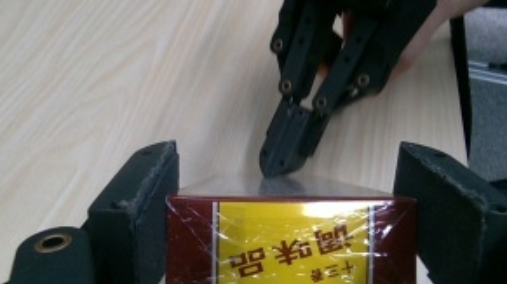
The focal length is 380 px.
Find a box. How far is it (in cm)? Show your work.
Location: (274, 236)
Opposite edges: (168, 234), (415, 238)
Size in the image = sqrt((415 - 168)**2 + (238 - 234)**2) = 247 px
Real size ~ 5.0 cm
Distance from the camera = focal length * real size / size in the image = 380 * 5.0 / 247 = 7.7 cm
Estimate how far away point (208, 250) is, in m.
0.074
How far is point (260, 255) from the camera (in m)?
0.074
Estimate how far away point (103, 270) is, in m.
0.067
